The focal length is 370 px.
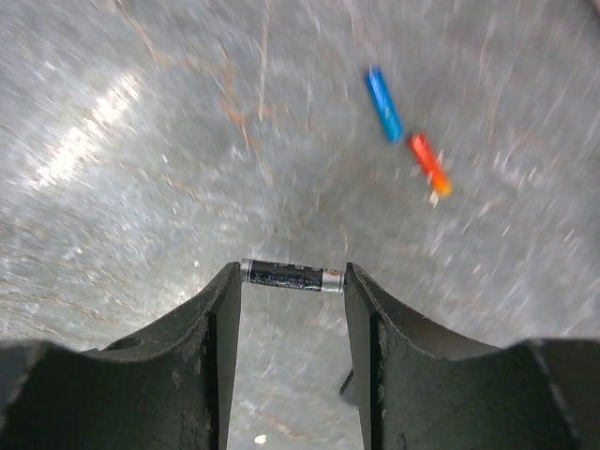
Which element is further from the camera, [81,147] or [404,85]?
[404,85]

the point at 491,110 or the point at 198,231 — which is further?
the point at 491,110

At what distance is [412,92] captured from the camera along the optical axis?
0.22m

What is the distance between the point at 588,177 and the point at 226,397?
11.41 inches

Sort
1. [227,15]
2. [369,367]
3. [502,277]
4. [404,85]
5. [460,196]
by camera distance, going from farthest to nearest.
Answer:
1. [502,277]
2. [460,196]
3. [404,85]
4. [227,15]
5. [369,367]

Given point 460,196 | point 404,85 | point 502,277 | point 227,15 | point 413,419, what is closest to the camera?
point 413,419

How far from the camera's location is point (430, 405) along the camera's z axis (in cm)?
5.7

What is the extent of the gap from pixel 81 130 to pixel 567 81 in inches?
11.82

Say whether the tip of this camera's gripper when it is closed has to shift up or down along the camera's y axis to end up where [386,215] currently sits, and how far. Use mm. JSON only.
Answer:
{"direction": "up", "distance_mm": 25}

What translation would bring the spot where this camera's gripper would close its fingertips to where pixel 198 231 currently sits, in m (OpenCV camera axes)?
(-0.056, -0.015, 0.065)

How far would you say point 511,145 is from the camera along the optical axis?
0.24 meters

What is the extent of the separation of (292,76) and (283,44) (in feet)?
0.06

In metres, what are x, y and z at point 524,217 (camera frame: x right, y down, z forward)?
(0.161, -0.005, 0.258)

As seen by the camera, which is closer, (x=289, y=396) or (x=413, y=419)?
(x=413, y=419)

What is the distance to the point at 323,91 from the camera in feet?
0.69

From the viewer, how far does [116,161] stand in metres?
0.20

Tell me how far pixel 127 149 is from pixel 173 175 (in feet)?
0.09

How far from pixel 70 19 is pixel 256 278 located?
0.16m

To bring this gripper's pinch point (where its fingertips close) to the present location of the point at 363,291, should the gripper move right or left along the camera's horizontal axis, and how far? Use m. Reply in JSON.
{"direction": "right", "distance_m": 0.022}

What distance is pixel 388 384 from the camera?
0.08 meters

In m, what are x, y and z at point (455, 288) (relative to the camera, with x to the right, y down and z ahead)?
(0.111, 0.045, 0.259)

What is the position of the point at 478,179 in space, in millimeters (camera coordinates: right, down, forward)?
(120, -31, 243)

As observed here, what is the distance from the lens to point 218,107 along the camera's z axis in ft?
0.66

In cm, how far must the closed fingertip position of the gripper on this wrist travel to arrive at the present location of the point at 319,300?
9.7

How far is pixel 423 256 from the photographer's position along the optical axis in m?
0.25

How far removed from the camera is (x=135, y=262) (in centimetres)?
21.0

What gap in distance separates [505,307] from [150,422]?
28.1 centimetres
